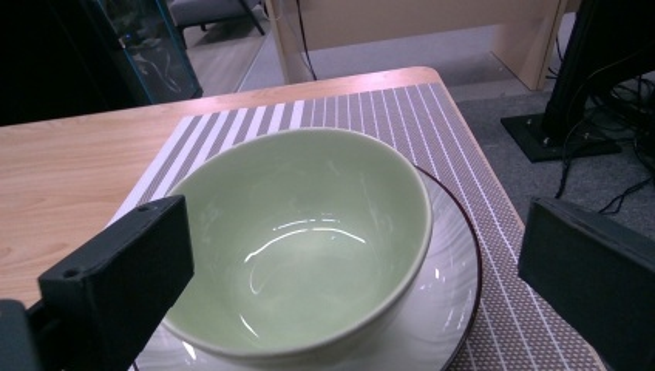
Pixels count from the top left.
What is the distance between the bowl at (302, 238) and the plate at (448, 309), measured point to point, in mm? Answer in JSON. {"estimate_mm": 93}
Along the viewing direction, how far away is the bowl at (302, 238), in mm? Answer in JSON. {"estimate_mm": 208}
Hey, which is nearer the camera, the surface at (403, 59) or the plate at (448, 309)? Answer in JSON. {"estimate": "plate at (448, 309)"}
